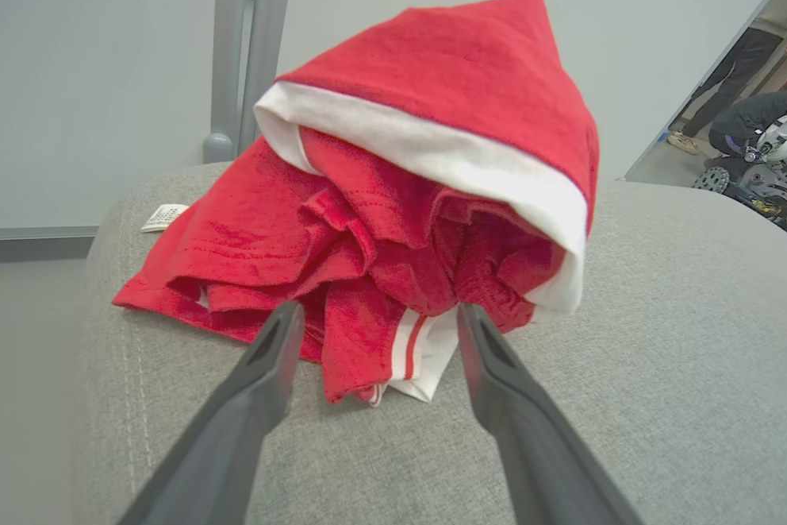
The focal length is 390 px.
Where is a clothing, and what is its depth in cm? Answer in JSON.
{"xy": [413, 236], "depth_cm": 14.1}
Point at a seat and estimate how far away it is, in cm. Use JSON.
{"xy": [691, 355], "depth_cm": 26.2}
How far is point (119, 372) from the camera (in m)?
0.188
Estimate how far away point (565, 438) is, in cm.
6.7
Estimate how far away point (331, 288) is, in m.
0.161
